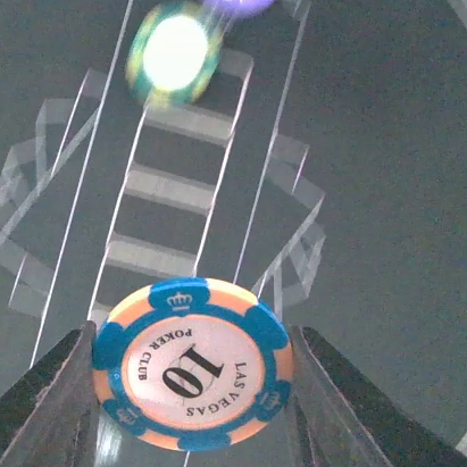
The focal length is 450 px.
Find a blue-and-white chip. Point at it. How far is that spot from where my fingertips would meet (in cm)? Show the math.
Where the fingertips would meet: pixel (191, 350), depth ≈ 9.6 cm
Blue-and-white chip: pixel (191, 356), depth ≈ 8.4 cm
Ahead = object depth − fingertip depth = 8.4 − 9.6 = -1.2 cm
Right of the fingertips ≈ 0.0 cm
Down from the fingertips ≈ -0.3 cm
Straight-line distance = √(ahead² + right² + down²) = √((-1.2)² + 0.0² + (-0.3)²) = 1.2 cm
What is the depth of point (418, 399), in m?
0.225
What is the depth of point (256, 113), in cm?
22.2
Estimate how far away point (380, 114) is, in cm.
22.5
